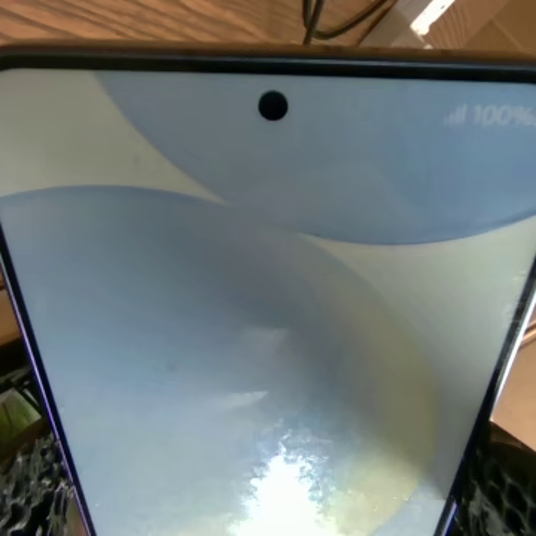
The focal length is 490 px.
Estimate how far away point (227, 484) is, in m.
0.091
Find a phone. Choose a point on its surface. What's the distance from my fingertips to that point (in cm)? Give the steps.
Where the fingertips would meet: pixel (269, 440), depth ≈ 9.5 cm
Phone: pixel (276, 210), depth ≈ 6.5 cm
Ahead = object depth - fingertip depth = 6.5 - 9.5 = -3.0 cm
Right of the fingertips ≈ 0.1 cm
Down from the fingertips ≈ -4.2 cm
Distance = √(ahead² + right² + down²) = √((-3.0)² + 0.1² + (-4.2)²) = 5.2 cm
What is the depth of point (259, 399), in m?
0.081
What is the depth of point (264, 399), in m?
0.081
